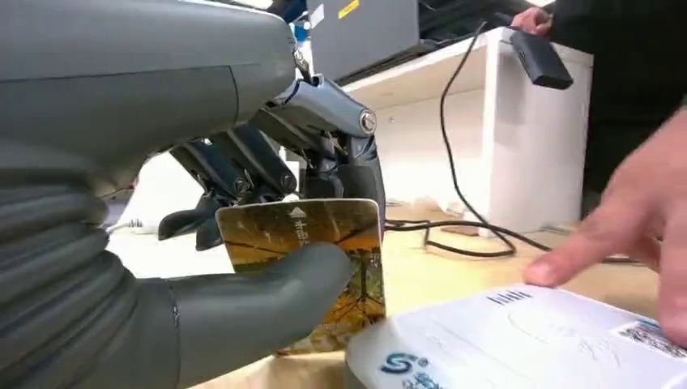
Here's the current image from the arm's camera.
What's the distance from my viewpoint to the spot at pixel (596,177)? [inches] roughly 18.9 inches
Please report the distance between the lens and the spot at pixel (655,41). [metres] roughly 0.411 metres
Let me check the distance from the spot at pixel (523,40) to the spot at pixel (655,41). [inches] roughly 7.5 inches
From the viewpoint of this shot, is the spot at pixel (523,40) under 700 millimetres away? yes
